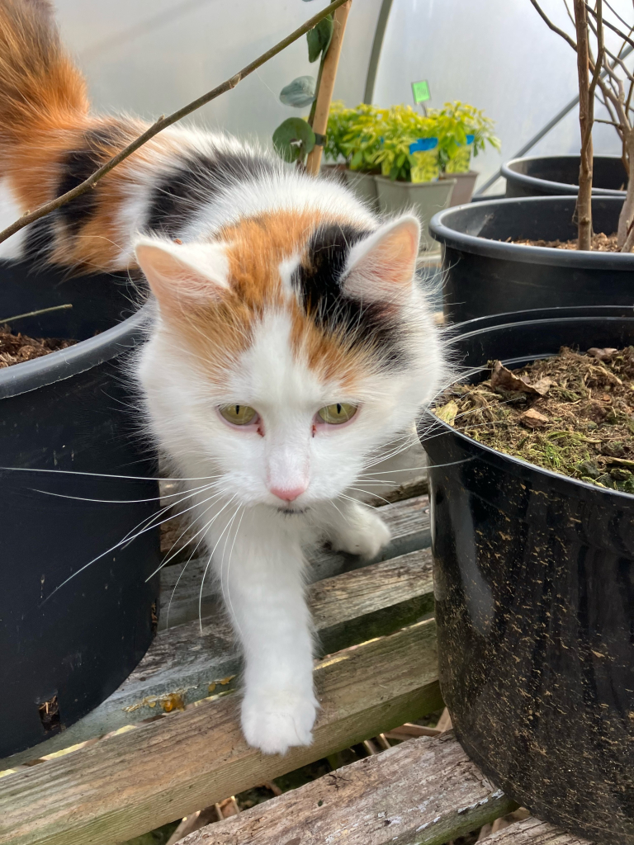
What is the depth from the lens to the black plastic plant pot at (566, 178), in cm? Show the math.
Edge pixels: (501, 176), (627, 174)
Real size across the view ~ 14.1 cm
Apparent size = sqrt((627 - 501)**2 + (176 - 174)**2) = 126 px
Focal length ~ 680 px
Depth = focal length * real size / apparent size = 680 * 14.1 / 126 = 76.1 cm
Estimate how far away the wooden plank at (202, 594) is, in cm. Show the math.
Edge pixels: (160, 600), (428, 521)
Real size across the view ~ 18.1 cm
Apparent size = sqrt((428 - 160)**2 + (600 - 521)**2) = 279 px
Depth = focal length * real size / apparent size = 680 * 18.1 / 279 = 44.1 cm
